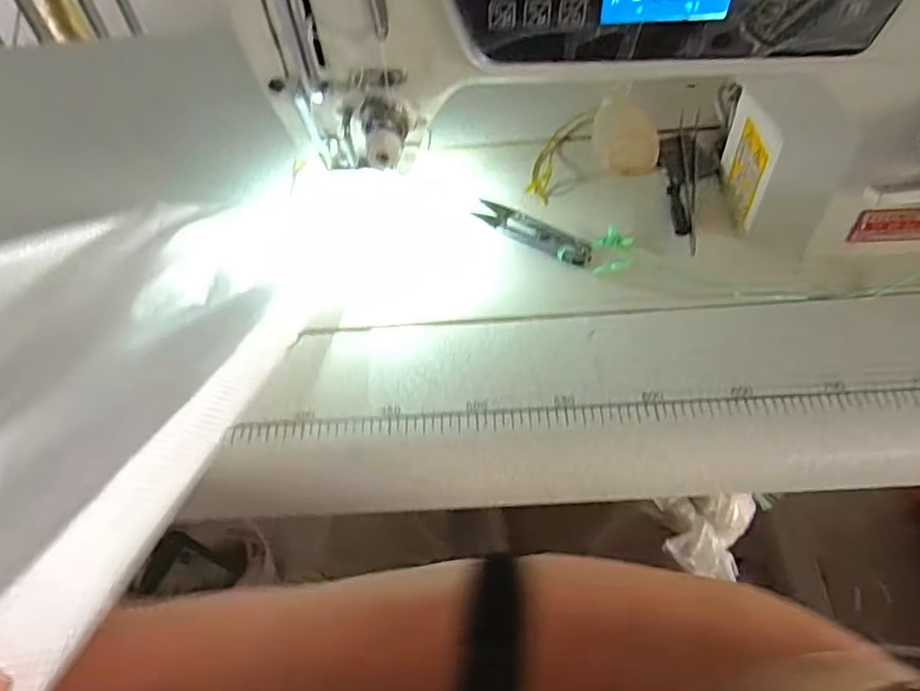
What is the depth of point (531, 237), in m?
0.439
